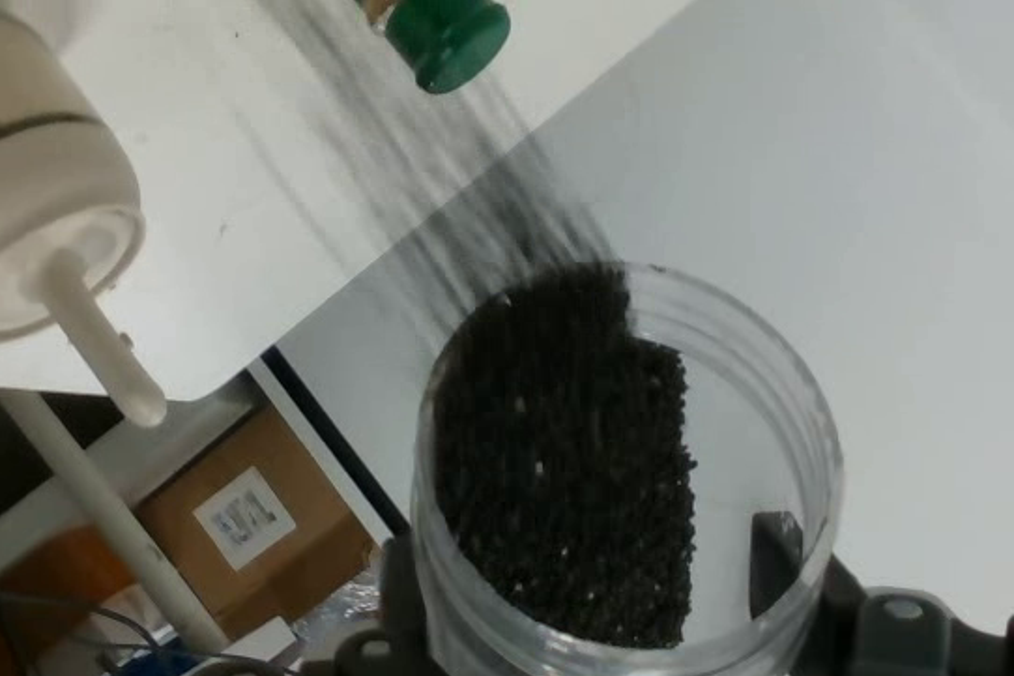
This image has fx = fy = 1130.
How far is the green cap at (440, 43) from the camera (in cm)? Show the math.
Real span: about 3.6 cm
Opposite edges: (391, 43), (504, 43)
Span in pixels = 504 - 391 = 113 px
Depth = focal length * real span / span in pixels = 1130 * 3.6 / 113 = 36.0 cm
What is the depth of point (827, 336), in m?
0.96
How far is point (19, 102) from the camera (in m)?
0.33
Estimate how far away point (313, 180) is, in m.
0.66
